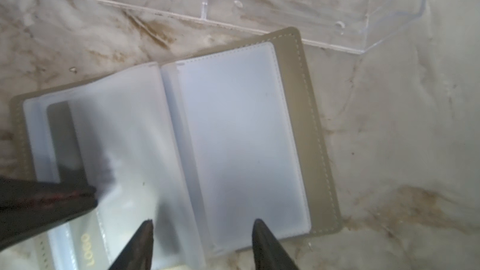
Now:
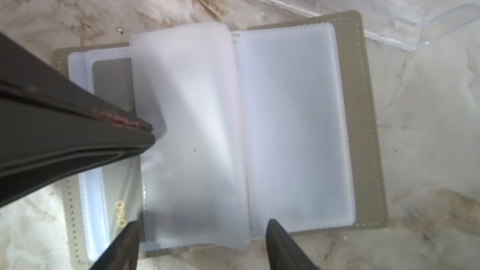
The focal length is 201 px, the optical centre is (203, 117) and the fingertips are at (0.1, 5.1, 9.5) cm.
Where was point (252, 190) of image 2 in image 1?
[205, 213]
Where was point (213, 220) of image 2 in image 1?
[174, 242]
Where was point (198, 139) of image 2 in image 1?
[145, 174]
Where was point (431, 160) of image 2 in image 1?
[389, 159]
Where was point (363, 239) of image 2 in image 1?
[327, 243]
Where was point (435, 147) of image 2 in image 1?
[392, 146]
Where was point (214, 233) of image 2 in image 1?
[177, 253]
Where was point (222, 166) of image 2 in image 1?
[172, 196]
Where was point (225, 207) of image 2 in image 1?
[181, 231]
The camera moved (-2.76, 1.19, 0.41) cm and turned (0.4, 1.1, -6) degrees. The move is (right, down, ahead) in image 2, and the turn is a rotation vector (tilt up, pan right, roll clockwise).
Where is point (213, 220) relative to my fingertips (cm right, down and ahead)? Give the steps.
Match in image 1: (174, 242)
Lens distortion: small
Without the rotation = (174, 242) rotated by (-0.4, -1.1, 6) degrees = (157, 240)
Parallax in x = 157 − 213 = -56 px
Pixels from centre = 157 − 203 = -46 px
Depth = (focal length × move right − pixels from centre × move ahead) ÷ parallax = (201 × (-2.76) − (-46) × 0.41) ÷ (-56) = (-554.76 − (-18.86)) ÷ (-56) = -535.9 ÷ (-56) = 9.6 cm
Right of the camera ≈ 0.5 cm
Down from the camera ≈ 4.6 cm
From the fingertips = (right, down, depth) − fingertips = (0.5, 4.6, 9.6) − (0.1, 5.1, 9.5) = (0.4, -0.5, 0.1) cm
Would the fingertips close on that exact spot? yes
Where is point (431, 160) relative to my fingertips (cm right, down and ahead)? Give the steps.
Match in image 1: (389, 159)
Lens distortion: small
Without the rotation = (389, 159) rotated by (-0.4, -1.1, 6) degrees = (377, 178)
Parallax in x = 377 − 431 = -54 px
Pixels from centre = 377 − 203 = 174 px
Depth = (focal length × move right − pixels from centre × move ahead) ÷ parallax = (201 × (-2.76) − 174 × 0.41) ÷ (-54) = (-554.76 − 71.34) ÷ (-54) = -626.1 ÷ (-54) = 11.6 cm
Right of the camera ≈ 13.2 cm
Down from the camera ≈ 2.3 cm
From the fingertips = (right, down, depth) − fingertips = (13.2, 2.3, 11.6) − (0.1, 5.1, 9.5) = (13.1, -2.8, 2.1) cm
Would the fingertips close on that exact spot? no
